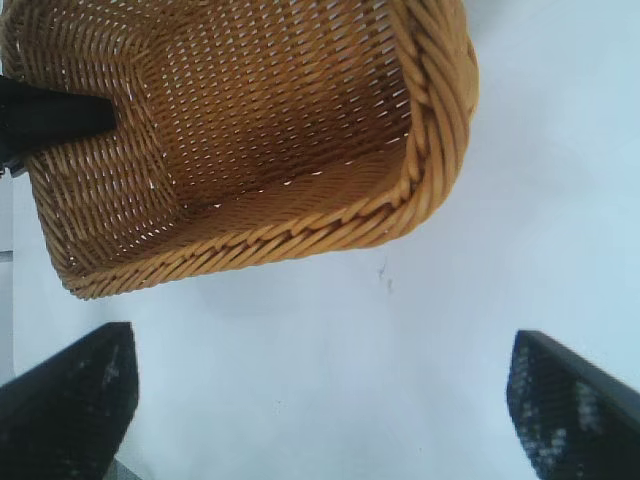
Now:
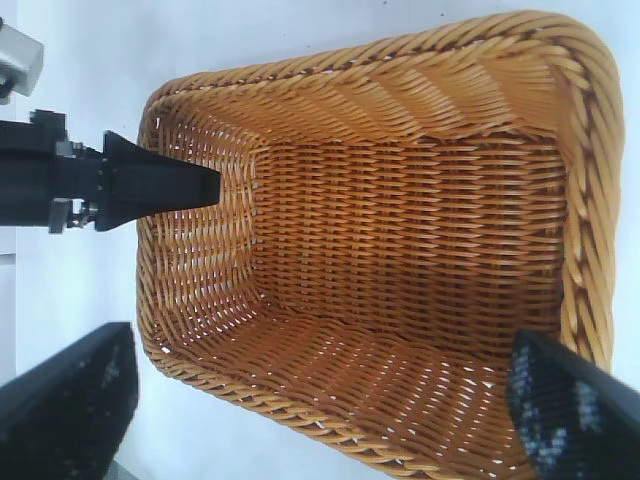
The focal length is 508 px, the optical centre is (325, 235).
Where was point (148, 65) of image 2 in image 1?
hidden
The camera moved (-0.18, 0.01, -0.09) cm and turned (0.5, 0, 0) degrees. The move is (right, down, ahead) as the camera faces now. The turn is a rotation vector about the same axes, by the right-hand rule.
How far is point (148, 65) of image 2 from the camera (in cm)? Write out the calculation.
Match in image 1: hidden, so can't triangulate
Estimated depth ≈ 46.3 cm
